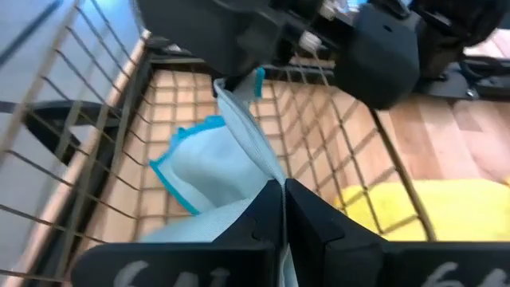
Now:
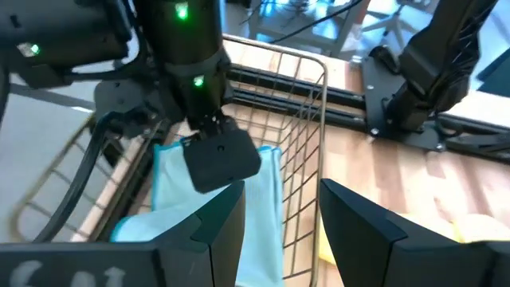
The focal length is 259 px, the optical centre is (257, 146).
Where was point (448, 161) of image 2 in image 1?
[480, 110]
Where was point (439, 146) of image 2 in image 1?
[469, 92]
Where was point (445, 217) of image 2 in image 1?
[493, 177]
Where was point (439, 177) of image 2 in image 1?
[474, 131]
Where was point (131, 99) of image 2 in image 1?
moved
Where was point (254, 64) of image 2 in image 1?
hidden
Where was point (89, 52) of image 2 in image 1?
moved
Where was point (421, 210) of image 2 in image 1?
[460, 174]
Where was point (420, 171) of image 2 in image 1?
[449, 126]
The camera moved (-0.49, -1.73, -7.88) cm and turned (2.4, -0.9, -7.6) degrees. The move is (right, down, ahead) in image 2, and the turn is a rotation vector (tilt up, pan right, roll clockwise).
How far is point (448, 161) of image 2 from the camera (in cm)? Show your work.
Match in image 1: (480, 110)
Lens distortion: small
With the camera's turn undone = (480, 110) rotated by (-2.4, 0.9, 7.6) degrees = (489, 151)
Shift in x = 489 - 448 = 41 px
Pixels from centre = 489 - 257 = 232 px
Depth = (focal length · move right - pixels from centre · move ahead) / shift = (259 · (-0.49) - 232 · (-7.88)) / 41 = (-126.91 - (-1828.16)) / 41 = 1701.25 / 41 = 41.5 cm
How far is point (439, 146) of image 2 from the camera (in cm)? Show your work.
Match in image 1: (469, 92)
Lens distortion: small
With the camera's turn undone = (469, 92) rotated by (-2.4, 0.9, 7.6) degrees = (479, 131)
Shift in x = 479 - 439 = 40 px
Pixels from centre = 479 - 257 = 222 px
Depth = (focal length · move right - pixels from centre · move ahead) / shift = (259 · (-0.49) - 222 · (-7.88)) / 40 = (-126.91 - (-1749.36)) / 40 = 1622.45 / 40 = 40.6 cm
